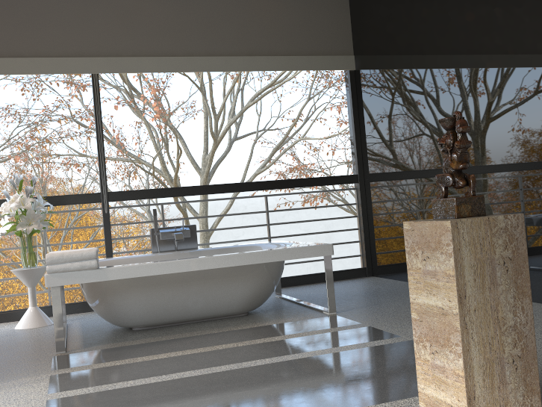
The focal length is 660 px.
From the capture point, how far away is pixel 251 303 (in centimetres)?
498

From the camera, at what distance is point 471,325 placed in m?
2.14

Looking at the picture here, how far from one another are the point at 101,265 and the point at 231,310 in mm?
1188

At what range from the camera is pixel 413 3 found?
568cm

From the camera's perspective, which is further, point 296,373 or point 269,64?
point 269,64

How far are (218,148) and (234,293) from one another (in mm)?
3674

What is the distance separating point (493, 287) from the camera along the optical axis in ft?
7.12

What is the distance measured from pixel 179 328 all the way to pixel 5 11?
3.35 m

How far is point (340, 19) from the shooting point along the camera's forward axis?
6.91 meters

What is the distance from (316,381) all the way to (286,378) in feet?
0.55

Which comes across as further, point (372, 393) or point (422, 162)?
point (422, 162)

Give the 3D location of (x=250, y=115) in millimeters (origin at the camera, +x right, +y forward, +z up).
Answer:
(-262, 8523, 1134)

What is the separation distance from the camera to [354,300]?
5.32 m

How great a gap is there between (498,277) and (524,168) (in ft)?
8.24

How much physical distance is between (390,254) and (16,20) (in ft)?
13.4

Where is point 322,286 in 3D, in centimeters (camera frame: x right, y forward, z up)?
(50, 647, -81)

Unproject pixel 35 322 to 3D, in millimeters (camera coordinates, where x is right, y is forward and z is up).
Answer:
(-1903, 5456, -966)

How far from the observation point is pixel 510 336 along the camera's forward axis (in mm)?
2182

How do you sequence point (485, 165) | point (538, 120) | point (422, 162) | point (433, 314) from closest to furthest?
point (433, 314), point (538, 120), point (485, 165), point (422, 162)

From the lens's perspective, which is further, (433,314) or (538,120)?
(538,120)

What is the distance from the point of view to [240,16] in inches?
260

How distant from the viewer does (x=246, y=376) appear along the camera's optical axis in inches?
126

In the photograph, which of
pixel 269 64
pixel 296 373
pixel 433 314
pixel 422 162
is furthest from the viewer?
pixel 269 64
